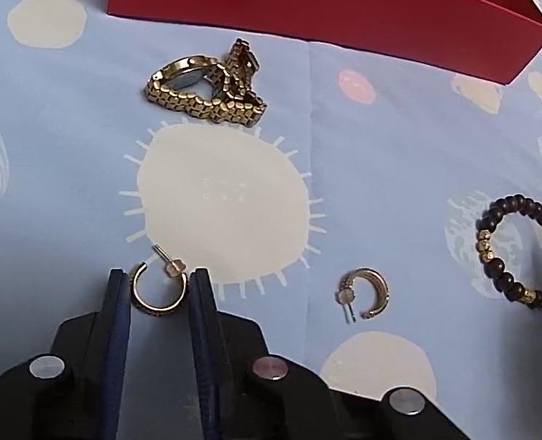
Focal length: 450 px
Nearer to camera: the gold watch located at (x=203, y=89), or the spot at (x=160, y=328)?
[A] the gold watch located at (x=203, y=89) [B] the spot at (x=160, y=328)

[B]

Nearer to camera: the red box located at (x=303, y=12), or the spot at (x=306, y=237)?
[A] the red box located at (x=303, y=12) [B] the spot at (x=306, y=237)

[B]

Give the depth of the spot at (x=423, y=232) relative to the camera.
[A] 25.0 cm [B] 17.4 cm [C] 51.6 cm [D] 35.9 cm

[B]

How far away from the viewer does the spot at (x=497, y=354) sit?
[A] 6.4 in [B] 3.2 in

[A]

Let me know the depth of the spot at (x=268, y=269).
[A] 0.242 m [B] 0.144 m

[B]

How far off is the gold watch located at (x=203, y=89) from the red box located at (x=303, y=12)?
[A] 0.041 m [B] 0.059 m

[B]

